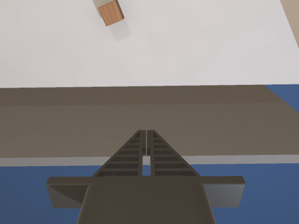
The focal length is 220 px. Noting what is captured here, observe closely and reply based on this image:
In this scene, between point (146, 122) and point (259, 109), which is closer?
point (146, 122)

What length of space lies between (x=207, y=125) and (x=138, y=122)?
14.9 cm

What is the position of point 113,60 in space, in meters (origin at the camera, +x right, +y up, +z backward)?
(-0.074, 0.105, -0.443)

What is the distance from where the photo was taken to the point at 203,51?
435 millimetres

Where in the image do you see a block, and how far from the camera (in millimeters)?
[111,12], 371 millimeters

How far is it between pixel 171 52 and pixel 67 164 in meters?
0.290

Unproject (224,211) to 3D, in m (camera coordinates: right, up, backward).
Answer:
(0.572, -0.758, -1.661)

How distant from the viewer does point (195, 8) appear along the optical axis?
0.397m

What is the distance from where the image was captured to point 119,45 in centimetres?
42.9

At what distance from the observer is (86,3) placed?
39.3cm

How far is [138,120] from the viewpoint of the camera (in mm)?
494

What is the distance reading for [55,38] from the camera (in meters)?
0.422

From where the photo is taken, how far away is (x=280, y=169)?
57.33 inches

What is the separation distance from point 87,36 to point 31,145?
0.236 metres

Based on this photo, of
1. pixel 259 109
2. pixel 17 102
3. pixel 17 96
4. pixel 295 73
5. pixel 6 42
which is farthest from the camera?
pixel 17 96

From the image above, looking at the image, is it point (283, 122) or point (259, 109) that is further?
point (259, 109)

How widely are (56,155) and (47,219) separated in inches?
64.84

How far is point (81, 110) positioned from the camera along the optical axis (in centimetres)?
54.0
